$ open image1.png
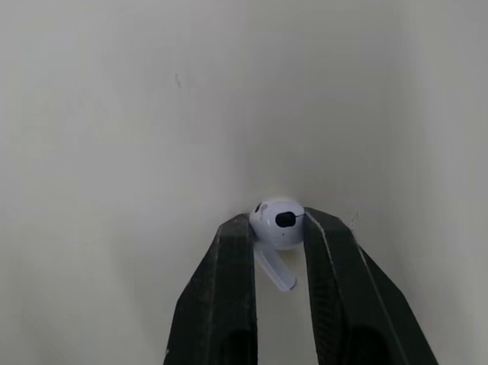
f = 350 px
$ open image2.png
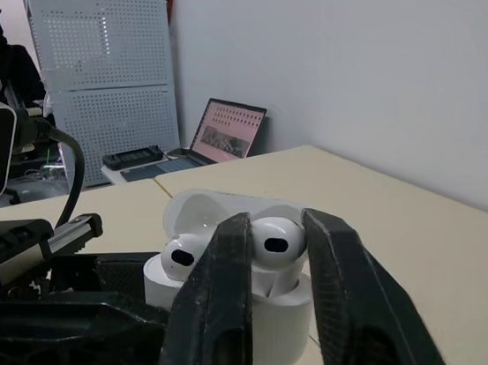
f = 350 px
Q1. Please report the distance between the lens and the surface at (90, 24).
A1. Somewhere near 123.1 centimeters.

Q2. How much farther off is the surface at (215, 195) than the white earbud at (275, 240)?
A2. The gap is 2.5 centimeters.

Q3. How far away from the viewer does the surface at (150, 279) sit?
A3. The surface at (150, 279) sits about 10.7 centimeters away.

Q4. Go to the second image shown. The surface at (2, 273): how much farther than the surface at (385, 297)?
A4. Close to 5.6 centimeters.

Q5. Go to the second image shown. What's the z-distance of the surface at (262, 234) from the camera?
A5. Maybe 9.2 centimeters.

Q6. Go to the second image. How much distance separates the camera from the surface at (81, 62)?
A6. I'd say 126.5 centimeters.

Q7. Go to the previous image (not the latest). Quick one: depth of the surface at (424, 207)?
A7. That's 10.5 centimeters.

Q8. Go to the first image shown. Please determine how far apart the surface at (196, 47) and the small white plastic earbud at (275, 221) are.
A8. About 5.2 centimeters.

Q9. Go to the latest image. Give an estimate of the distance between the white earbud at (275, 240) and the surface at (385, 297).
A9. About 3.5 centimeters apart.

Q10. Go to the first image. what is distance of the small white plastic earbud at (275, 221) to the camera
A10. Looks like 9.1 centimeters.

